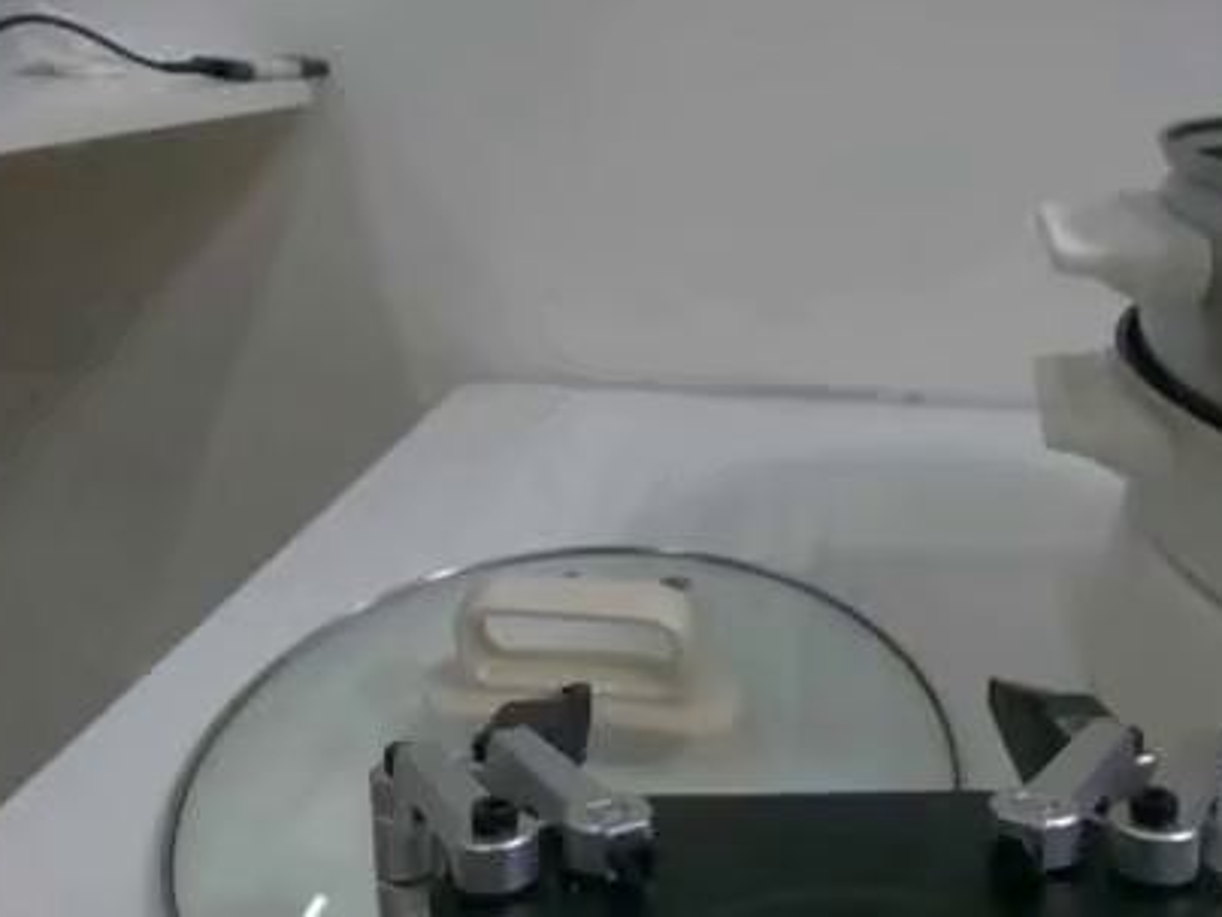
[request] Using depth, how far is the white handle at [1117, 243] from the lid at [763, 694]? I need it in inches. Digits only.
[reply] 8.7
[request] Depth reading at the white handle at [1117, 243]? I need it in inches. Digits only.
[reply] 12.1
[request] Estimate the white handle at [1117, 243]'s real width, not how big it looks in the image. I need it in inches. Digits only.
[reply] 1.8
